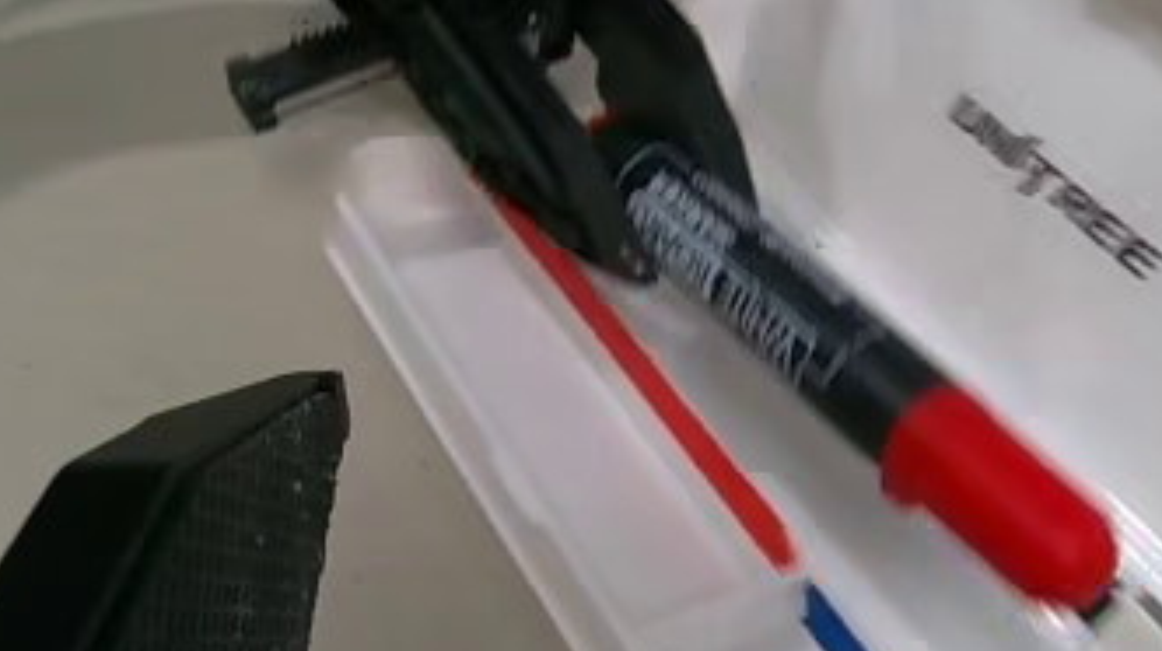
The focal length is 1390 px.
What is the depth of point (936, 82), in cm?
29.7
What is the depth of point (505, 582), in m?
0.270
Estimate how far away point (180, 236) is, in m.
0.313
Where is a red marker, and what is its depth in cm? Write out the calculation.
Location: (950, 453)
Edge pixels: (816, 412), (887, 330)
Apparent span = √((887 - 816)² + (412 - 330)²) = 108 px
True span ≈ 2.1 cm
Distance = focal length · true span / apparent span = 1390 · 2.1 / 108 = 27.0 cm
